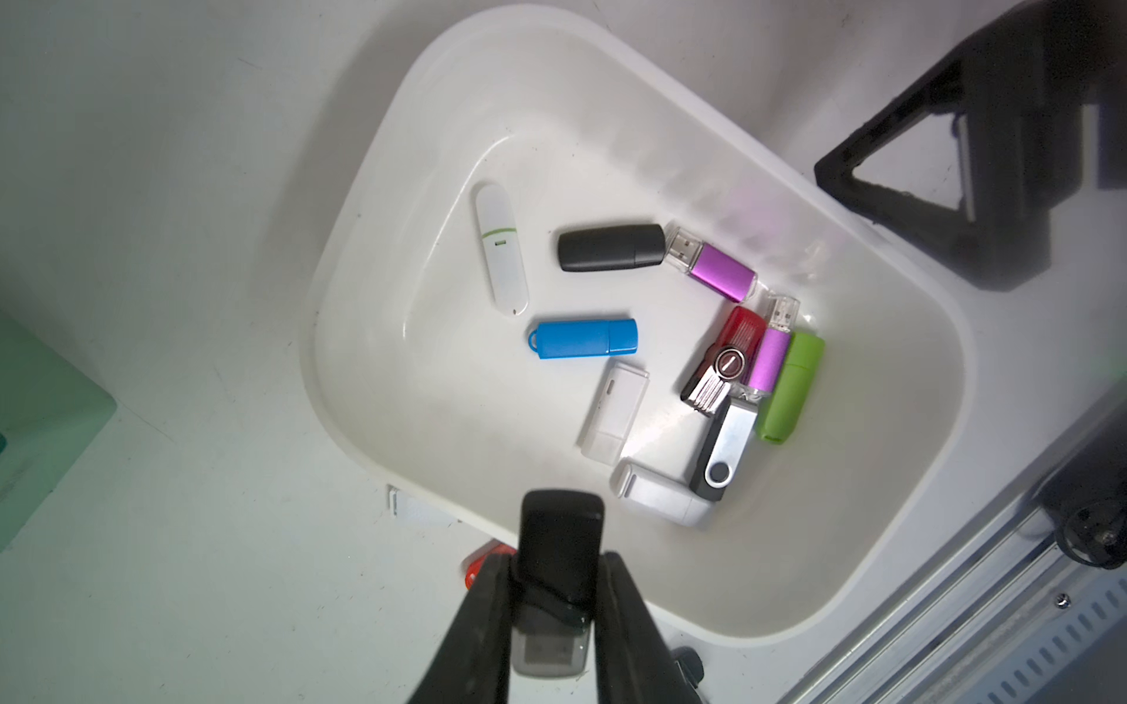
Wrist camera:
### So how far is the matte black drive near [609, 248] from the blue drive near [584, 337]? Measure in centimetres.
4.3 cm

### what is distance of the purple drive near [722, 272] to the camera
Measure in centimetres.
20.0 cm

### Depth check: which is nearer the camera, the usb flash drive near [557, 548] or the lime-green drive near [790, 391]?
the usb flash drive

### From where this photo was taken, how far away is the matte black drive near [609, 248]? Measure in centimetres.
19.1 cm

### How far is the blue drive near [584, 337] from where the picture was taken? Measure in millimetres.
198 mm

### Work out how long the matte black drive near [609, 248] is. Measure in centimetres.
5.4 cm

